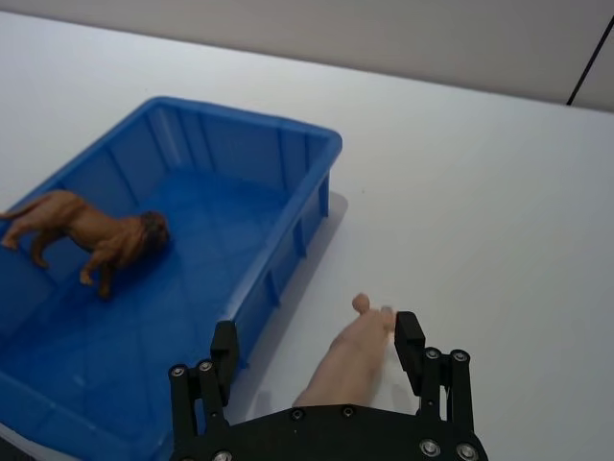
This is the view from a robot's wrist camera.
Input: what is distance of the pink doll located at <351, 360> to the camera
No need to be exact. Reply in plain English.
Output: I'd say 19 centimeters.
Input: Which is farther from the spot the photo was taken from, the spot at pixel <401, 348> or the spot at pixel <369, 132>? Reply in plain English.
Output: Looks like the spot at pixel <369, 132>.
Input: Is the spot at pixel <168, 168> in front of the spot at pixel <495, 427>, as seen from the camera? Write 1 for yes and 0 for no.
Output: 0
